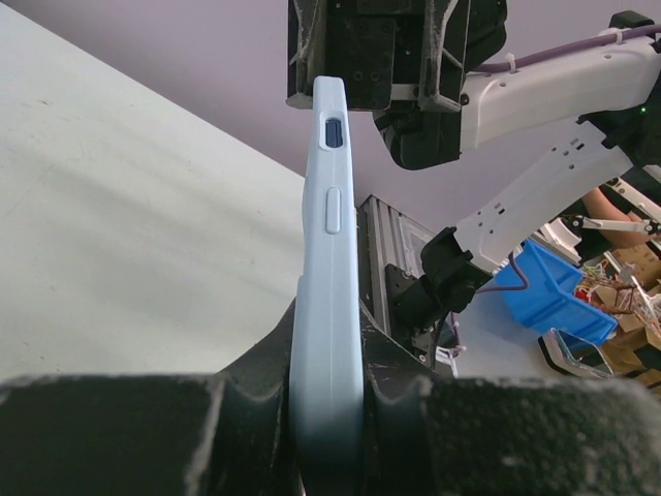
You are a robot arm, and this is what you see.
Say whether point <181, 258> is located less than 0.8 m from the camera that shot this. (yes/no)
Yes

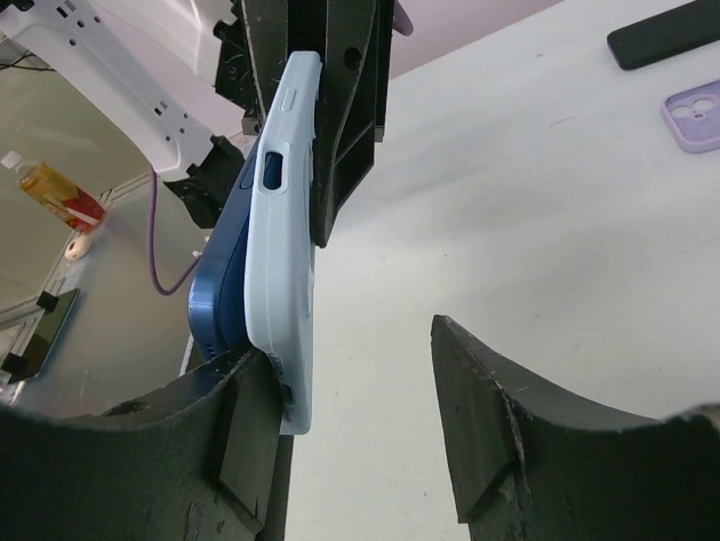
Say whether point <558, 203> is located less than 0.18 m from the camera that shot this. (yes/no)
No

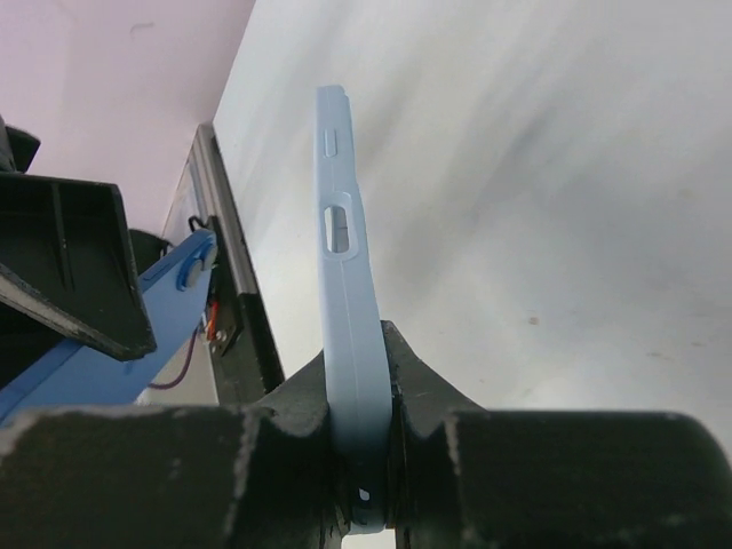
Say whether point <452, 394> is located less than 0.04 m from the camera that shot this. (yes/no)
No

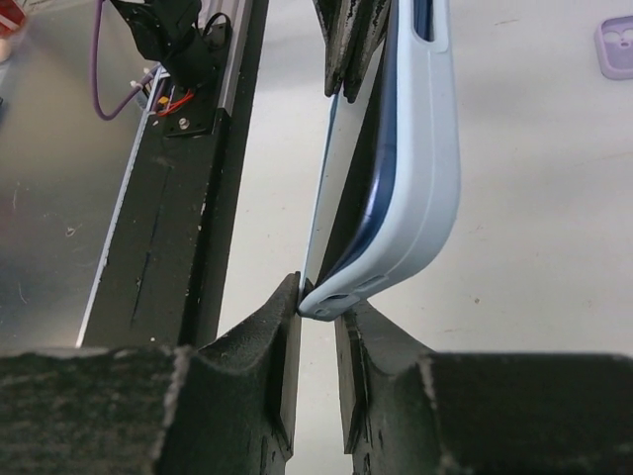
Say whether point <161, 246> is located less than 0.8 m from the camera that shot this. (yes/no)
Yes

